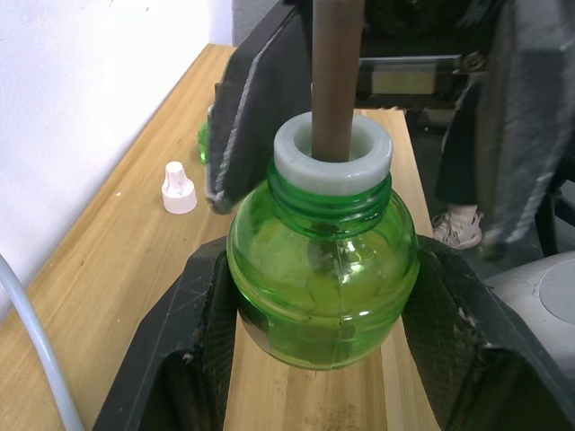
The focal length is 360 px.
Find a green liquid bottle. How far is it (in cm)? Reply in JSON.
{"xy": [322, 270], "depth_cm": 6.8}
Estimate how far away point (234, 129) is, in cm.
7.0
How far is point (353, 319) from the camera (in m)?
0.07
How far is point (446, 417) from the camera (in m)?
0.07
